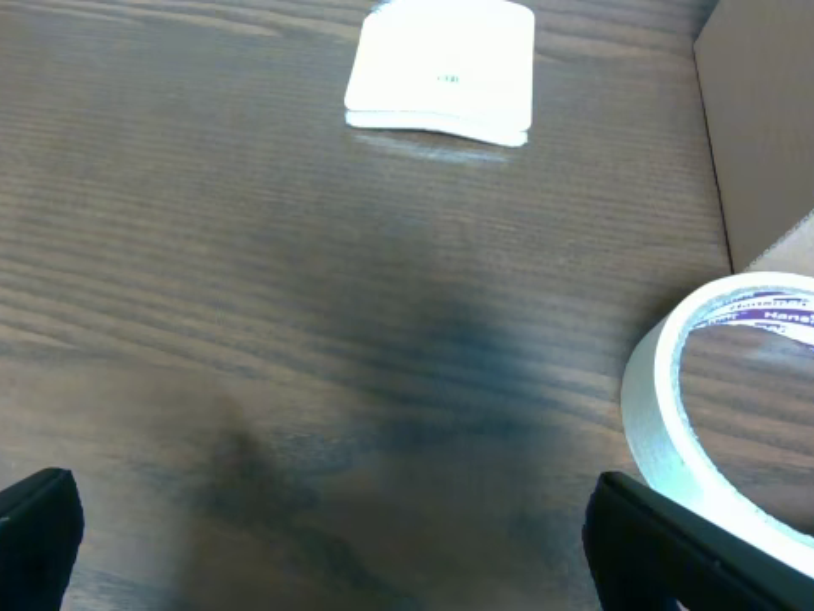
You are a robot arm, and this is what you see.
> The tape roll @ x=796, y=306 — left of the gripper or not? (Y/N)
N.
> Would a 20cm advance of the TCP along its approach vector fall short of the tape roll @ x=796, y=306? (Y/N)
N.
